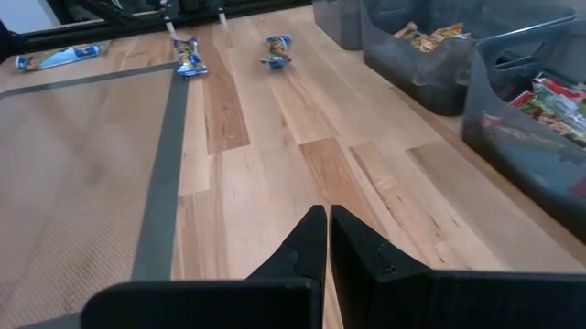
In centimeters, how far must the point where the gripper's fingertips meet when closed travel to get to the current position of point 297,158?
17.4

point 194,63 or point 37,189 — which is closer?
point 37,189

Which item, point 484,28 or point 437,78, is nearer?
point 437,78

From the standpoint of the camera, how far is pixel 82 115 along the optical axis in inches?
14.81

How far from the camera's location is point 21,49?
1.915 feet

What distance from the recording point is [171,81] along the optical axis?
42.8cm

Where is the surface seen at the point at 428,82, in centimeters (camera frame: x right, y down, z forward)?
(13.5, -8.5, 30.4)

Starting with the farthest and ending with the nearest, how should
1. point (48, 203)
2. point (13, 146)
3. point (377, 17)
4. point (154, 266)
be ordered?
point (377, 17) → point (13, 146) → point (48, 203) → point (154, 266)

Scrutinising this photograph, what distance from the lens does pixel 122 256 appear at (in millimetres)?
216

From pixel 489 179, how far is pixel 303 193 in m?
0.153

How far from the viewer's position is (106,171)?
29.0cm

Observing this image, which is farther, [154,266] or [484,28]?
[484,28]

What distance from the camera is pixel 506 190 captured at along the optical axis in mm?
231

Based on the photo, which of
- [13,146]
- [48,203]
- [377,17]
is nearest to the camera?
[48,203]

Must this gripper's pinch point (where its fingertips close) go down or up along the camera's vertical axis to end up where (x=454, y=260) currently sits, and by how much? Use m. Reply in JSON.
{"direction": "down", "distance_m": 0.044}

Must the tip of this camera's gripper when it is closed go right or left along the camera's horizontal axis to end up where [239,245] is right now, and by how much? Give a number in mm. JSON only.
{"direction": "left", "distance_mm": 53}

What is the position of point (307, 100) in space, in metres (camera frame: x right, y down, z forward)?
(0.011, -0.077, 0.356)

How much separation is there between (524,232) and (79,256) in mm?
321

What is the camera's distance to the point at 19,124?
1.218ft

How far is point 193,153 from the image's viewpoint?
0.298 metres

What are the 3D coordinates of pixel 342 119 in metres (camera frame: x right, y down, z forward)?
(0.049, -0.050, 0.322)

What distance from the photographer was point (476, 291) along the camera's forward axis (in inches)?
1.35

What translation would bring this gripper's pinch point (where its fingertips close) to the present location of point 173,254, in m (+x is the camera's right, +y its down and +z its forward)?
(-0.101, 0.046, 0.104)

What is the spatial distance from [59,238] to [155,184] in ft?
0.267

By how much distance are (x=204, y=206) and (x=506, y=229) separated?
22.8 cm

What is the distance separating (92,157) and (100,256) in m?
0.138

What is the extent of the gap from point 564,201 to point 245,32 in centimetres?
53.6
